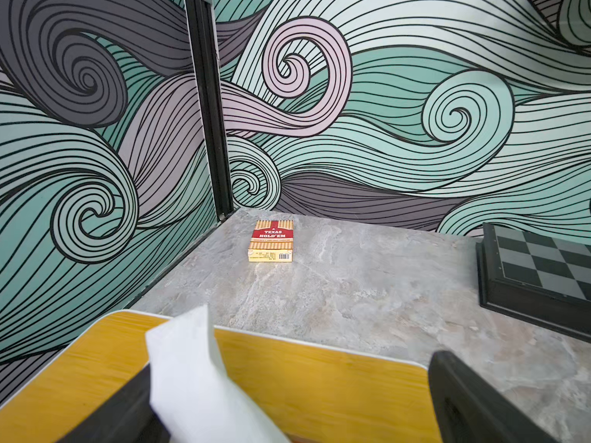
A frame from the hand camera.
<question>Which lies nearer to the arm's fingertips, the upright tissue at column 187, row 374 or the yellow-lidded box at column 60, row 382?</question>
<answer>The upright tissue</answer>
